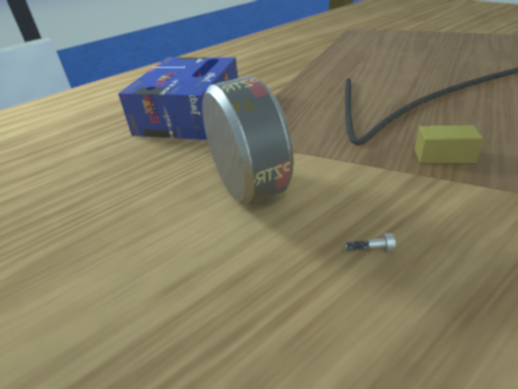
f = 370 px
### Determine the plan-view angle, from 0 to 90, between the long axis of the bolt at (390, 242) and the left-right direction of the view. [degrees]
Around 3°

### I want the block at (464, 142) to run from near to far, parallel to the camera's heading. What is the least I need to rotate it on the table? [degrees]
Around 79°

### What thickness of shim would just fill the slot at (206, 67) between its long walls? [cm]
Around 1.4 centimetres

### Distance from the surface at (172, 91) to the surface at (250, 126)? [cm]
Around 15.4 centimetres

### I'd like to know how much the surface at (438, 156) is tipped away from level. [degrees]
Around 90°

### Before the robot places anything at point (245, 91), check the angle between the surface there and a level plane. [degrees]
Around 16°

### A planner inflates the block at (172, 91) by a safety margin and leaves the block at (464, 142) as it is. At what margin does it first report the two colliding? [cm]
Around 18.5 centimetres

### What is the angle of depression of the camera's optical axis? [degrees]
Around 37°

